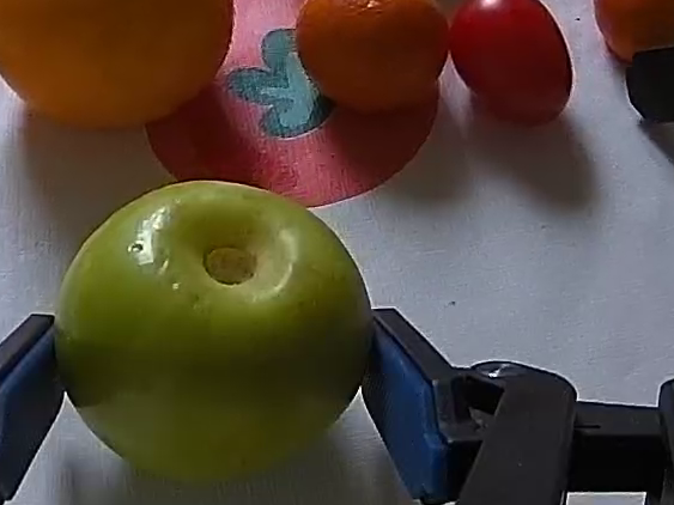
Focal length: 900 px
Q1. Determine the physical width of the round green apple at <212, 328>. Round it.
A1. 0.05 metres wide.

